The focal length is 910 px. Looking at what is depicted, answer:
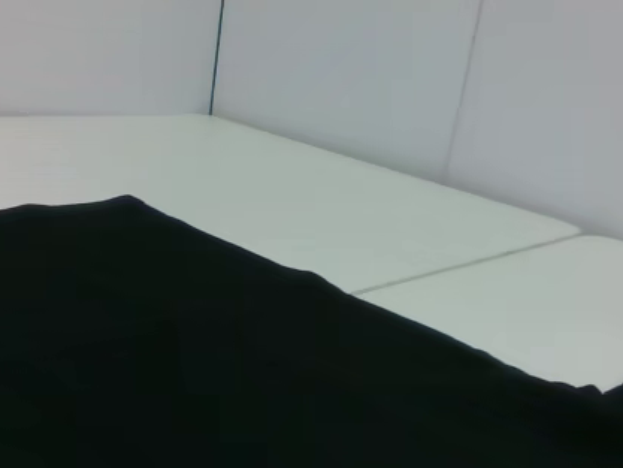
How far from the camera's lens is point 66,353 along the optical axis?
1.581 feet

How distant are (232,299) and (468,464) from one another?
0.220 meters

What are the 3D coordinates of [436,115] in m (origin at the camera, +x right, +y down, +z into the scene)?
(0.145, -0.137, 1.080)

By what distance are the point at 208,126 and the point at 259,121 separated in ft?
0.245

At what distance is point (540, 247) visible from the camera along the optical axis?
88.2cm

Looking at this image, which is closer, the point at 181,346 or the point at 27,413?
the point at 27,413

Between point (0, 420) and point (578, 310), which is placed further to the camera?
point (578, 310)

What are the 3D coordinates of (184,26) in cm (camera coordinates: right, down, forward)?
(-17.1, -27.9, 123.4)

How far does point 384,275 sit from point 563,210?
0.347 meters

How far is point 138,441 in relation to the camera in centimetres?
40.6

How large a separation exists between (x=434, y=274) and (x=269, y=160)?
1.254 feet

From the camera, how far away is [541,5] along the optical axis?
98.2 cm

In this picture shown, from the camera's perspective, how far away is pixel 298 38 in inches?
47.30

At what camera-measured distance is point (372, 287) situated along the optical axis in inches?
27.08

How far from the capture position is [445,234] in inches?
34.41

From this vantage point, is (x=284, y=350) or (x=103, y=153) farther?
(x=103, y=153)

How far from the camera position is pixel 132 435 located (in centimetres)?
41.1
